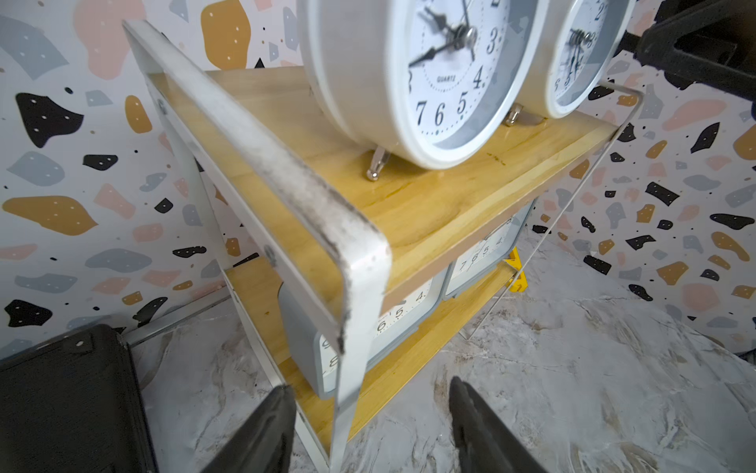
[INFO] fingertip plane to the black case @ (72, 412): 10 centimeters
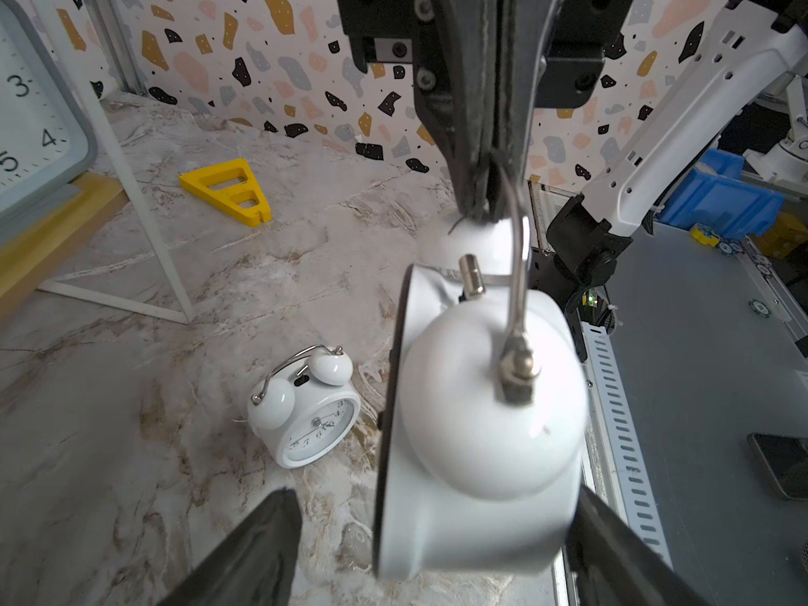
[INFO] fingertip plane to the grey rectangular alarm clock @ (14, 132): 17 centimeters
